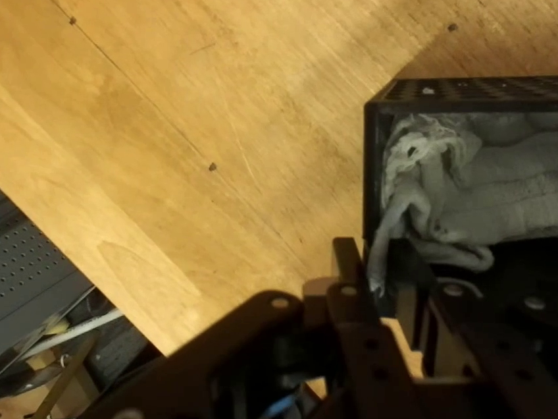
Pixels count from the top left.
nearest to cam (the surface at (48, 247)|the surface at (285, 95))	The surface at (285, 95)
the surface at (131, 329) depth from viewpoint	158 cm
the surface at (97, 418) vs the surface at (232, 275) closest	The surface at (97, 418)
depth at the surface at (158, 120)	33 cm
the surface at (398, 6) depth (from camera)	27 cm
